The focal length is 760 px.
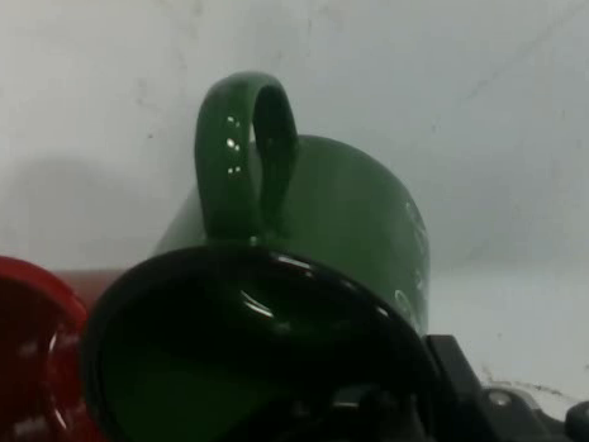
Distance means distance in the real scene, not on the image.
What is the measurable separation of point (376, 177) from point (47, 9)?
21.3cm

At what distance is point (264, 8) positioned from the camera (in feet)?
1.009

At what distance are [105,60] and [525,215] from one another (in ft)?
0.608

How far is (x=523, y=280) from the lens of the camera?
0.273m

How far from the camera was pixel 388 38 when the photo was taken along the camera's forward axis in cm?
29.1

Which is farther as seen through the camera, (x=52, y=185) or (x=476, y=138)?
(x=52, y=185)

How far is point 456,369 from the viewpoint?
6.05 inches

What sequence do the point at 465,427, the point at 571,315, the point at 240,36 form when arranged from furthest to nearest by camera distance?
the point at 240,36 → the point at 571,315 → the point at 465,427

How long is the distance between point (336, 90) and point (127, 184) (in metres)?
0.099

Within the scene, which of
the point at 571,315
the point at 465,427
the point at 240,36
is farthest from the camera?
the point at 240,36

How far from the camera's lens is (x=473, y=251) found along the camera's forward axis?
0.917 feet

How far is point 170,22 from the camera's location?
1.054 feet

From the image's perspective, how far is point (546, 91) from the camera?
0.272 metres

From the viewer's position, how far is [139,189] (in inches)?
12.81

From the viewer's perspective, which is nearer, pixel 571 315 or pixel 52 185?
pixel 571 315

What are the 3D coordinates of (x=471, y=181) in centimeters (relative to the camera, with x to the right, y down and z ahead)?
(6.4, -1.4, 28.0)

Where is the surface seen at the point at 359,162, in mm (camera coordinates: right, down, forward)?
(16, -15, 194)

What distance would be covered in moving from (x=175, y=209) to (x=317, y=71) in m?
0.082

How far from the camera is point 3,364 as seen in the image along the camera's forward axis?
0.311m

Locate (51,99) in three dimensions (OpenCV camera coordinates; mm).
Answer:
(-107, -54, 341)

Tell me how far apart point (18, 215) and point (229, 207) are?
0.235 meters

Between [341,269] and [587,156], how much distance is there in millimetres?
157
